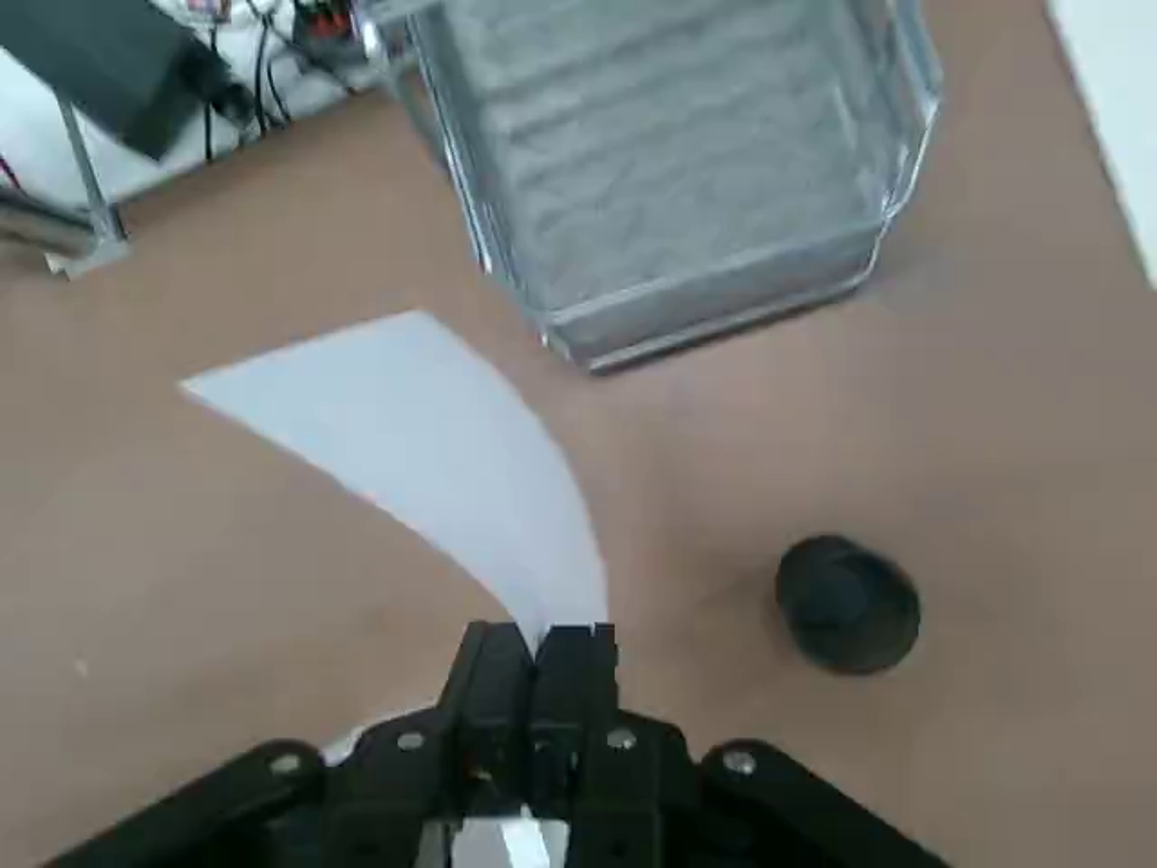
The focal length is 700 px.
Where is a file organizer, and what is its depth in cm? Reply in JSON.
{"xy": [669, 163], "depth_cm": 44.2}
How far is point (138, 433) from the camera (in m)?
0.675
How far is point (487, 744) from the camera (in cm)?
11.3
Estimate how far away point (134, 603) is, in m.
0.680
